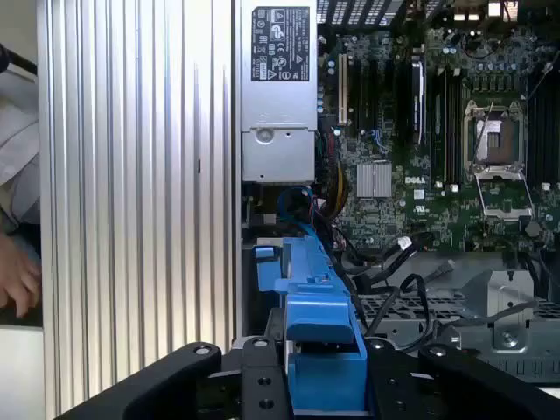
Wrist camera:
Prompt: Could you estimate how far the surface at (529, 277) is from the camera (mm)?
Response: 363

Prompt: If you stretched a string from the surface at (110, 70) straight to the surface at (388, 389), how long would it be (mm)?
Response: 512

Prompt: How far off is the surface at (292, 95) from whoever took this picture (mm)?
Response: 296

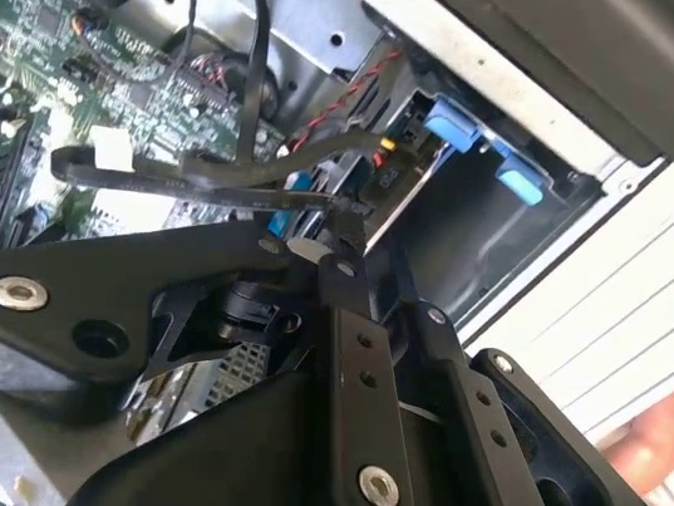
Prompt: Could you estimate how far the surface at (221, 414) is from the camera (mm)?
Response: 72

Prompt: If you stretched a string from the surface at (65, 337) straight to the surface at (347, 387), how long would it be (mm)?
Response: 41

Prompt: How far off is the surface at (69, 247) from whoever took this picture (mm)?
Response: 80

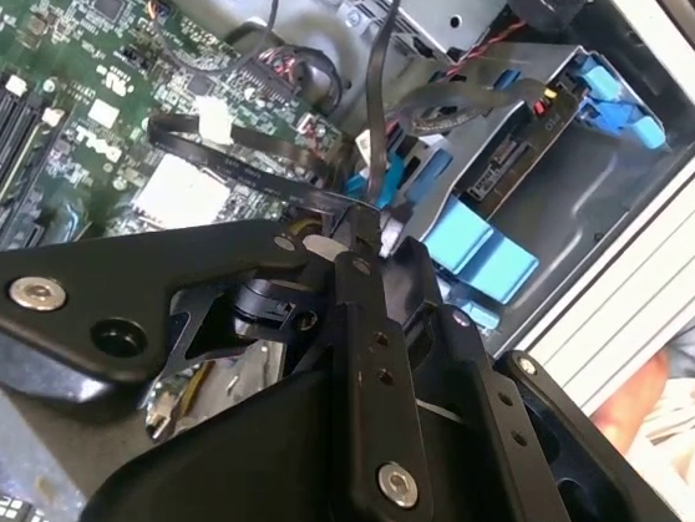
Prompt: Could you estimate how far the surface at (354, 278) is from the camera (mm)?
Response: 110

Prompt: If you stretched a string from the surface at (133, 400) straight to the surface at (493, 155), how long would it be (mm)?
Response: 174

Prompt: How far off is the surface at (166, 244) from whoever took this picture (mm)?
Response: 91

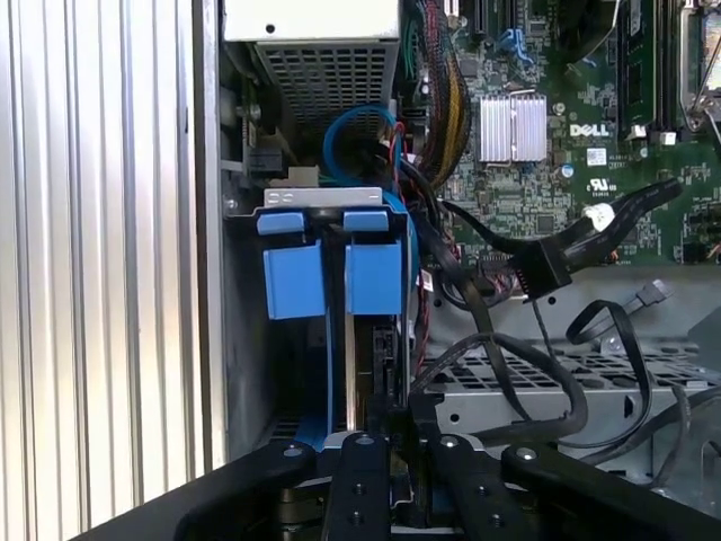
Prompt: Could you estimate how far the surface at (489, 479) is from the camera (mm)?
Response: 92

Prompt: If you stretched a string from the surface at (489, 479) straight to the surface at (628, 516), how long would it be (mm)?
Response: 25

Prompt: How far off is the surface at (266, 192) from whoever took this picture (mm)?
Response: 166

